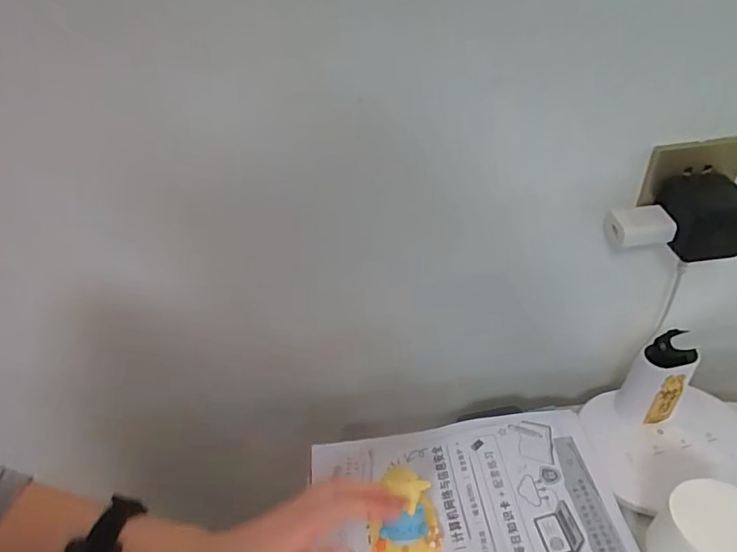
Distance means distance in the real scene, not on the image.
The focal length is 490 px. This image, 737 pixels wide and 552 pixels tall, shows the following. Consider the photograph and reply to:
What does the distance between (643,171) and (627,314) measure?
0.195 meters

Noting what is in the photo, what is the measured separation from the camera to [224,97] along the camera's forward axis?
458 mm

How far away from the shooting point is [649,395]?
20.70 inches

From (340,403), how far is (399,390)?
0.082m

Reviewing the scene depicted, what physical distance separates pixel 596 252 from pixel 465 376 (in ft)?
0.760

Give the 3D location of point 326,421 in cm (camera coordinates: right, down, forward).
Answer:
(-5.8, 19.9, 67.1)

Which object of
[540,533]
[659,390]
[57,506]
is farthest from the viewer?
[659,390]

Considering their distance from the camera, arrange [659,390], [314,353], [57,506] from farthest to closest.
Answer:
[314,353], [659,390], [57,506]

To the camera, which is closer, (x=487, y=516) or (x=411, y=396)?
(x=487, y=516)

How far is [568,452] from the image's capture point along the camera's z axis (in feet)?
1.684

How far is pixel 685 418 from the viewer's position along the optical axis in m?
0.561

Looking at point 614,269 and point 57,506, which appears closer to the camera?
point 57,506

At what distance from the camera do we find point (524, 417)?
1.791 feet

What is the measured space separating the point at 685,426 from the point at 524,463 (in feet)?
0.685

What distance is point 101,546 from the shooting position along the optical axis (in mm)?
353

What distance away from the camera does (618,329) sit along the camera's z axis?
58.3 centimetres

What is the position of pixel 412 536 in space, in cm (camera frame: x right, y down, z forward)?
(3.9, 23.3, 43.7)

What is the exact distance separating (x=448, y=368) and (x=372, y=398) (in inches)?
4.37

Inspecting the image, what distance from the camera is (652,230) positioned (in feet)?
1.441

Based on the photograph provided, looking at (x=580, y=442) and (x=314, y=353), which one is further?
(x=314, y=353)

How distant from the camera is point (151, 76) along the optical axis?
0.466 meters

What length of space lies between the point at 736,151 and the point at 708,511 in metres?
0.311

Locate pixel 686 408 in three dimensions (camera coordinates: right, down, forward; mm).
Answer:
(374, 157, 570)
